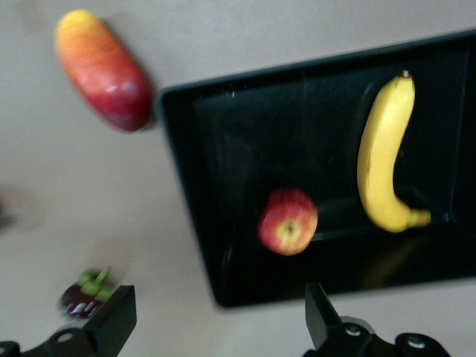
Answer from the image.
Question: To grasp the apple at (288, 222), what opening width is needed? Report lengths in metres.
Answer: 0.063 metres or so.

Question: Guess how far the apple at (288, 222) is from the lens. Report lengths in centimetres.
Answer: Roughly 31.7 centimetres.

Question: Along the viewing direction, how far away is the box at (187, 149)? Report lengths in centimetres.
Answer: Roughly 28.7 centimetres.

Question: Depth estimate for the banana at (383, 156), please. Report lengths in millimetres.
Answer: It's about 311 millimetres away.

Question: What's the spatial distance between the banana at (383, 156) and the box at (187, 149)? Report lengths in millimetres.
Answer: They're about 210 millimetres apart.

